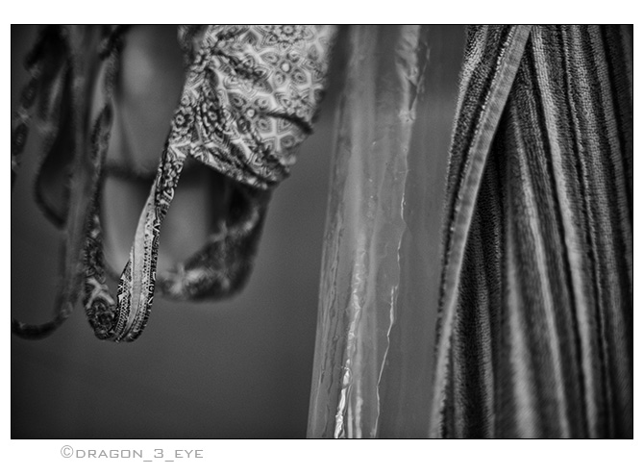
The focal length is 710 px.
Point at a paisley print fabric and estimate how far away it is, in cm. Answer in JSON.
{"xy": [213, 132], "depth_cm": 73.7}
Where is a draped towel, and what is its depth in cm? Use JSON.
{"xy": [539, 239], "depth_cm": 68.3}
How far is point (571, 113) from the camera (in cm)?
69.2
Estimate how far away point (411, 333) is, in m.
0.708
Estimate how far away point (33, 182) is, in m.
0.768
